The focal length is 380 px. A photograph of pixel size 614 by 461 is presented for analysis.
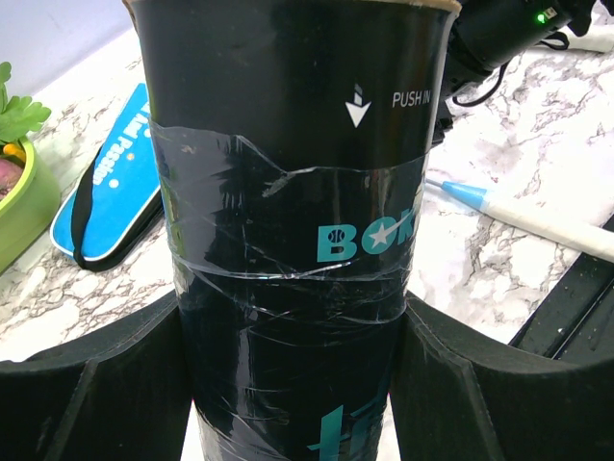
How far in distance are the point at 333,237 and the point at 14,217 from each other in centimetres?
47.1

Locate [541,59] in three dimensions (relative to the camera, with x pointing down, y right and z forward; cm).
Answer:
(-21.5, 29.4, 46.8)

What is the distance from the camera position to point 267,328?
80 millimetres

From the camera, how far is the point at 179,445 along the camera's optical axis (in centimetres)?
10.9

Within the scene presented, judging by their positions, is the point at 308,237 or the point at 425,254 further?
the point at 425,254

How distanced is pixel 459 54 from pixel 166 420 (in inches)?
9.95

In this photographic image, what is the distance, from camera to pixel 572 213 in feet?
1.243

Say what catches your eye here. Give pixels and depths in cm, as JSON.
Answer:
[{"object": "tube", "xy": [288, 192], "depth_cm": 6.8}]

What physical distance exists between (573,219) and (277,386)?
0.387m

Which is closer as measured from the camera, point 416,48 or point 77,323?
point 416,48

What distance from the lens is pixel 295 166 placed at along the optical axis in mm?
65

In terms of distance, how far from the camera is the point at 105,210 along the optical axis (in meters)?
0.437

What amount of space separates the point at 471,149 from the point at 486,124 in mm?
41

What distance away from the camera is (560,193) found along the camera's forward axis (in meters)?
0.389

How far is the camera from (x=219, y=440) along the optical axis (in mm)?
104

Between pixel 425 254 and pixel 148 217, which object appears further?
pixel 148 217

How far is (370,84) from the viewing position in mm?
62

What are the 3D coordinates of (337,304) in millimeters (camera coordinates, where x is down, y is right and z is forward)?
(16, 6, 80)
